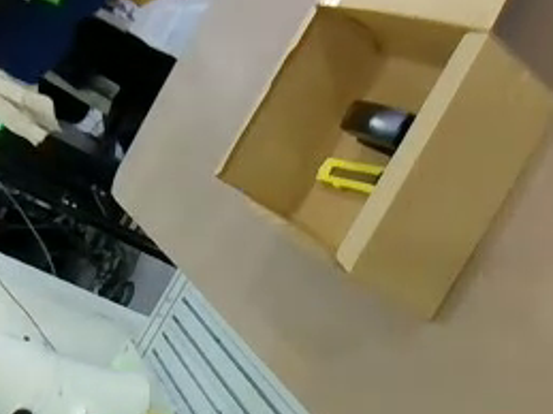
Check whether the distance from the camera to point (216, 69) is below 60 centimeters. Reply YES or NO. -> NO.
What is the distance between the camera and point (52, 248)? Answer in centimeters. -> Somewhere near 325.0 centimeters.
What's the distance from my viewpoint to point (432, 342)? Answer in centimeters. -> That's 51.7 centimeters.
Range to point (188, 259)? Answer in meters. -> The camera is 0.850 meters from point (188, 259).
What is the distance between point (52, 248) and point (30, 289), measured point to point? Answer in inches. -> Estimated: 44.4 inches.
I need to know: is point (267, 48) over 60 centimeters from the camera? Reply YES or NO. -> YES.
